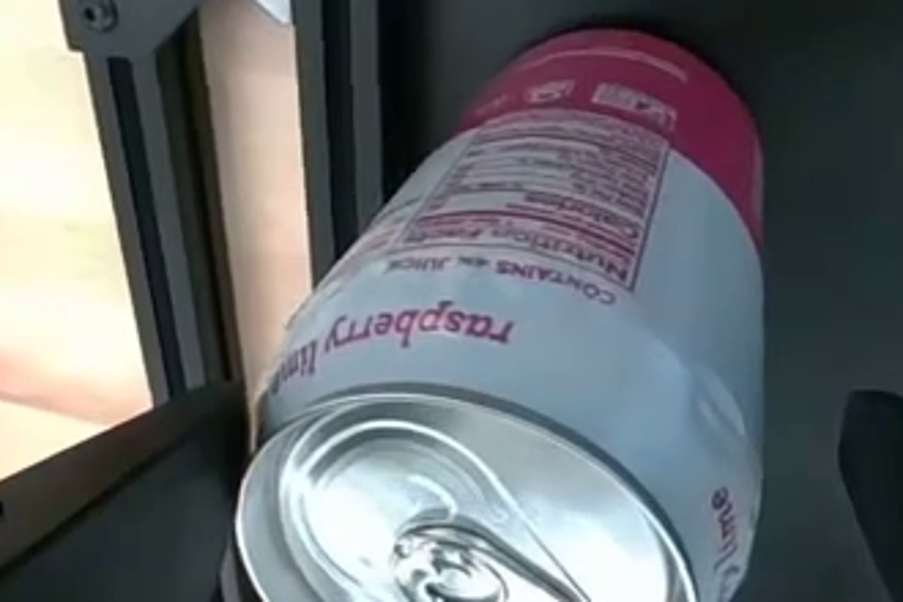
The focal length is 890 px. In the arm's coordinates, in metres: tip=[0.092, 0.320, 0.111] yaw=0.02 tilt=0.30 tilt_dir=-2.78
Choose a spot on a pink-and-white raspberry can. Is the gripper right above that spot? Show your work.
Pink-and-white raspberry can: at (526, 395)
Where the gripper would land: (550, 433)
Gap right in the picture ≈ 0.000 m
Gap up in the picture ≈ 0.017 m
Picture right, in the arm's axes = (cos(yaw), sin(yaw)) = (cos(0.02), sin(0.02)) = (1.000, 0.020)
Picture up, in the arm's axes = (-sin(yaw), cos(yaw)) = (-0.020, 1.000)
Move = gap right × picture right + gap up × picture up = 0.000 × (1.000, 0.020) + 0.017 × (-0.020, 1.000) = (0.000, 0.017) m
New position = tip + move = (0.092, 0.320) + (0.000, 0.017) = (0.092, 0.337) m
Distance to move = √(0.000² + 0.017²) = 0.017 m
Lined up (within 0.02 m)? 0.017 < 0.02, so yes
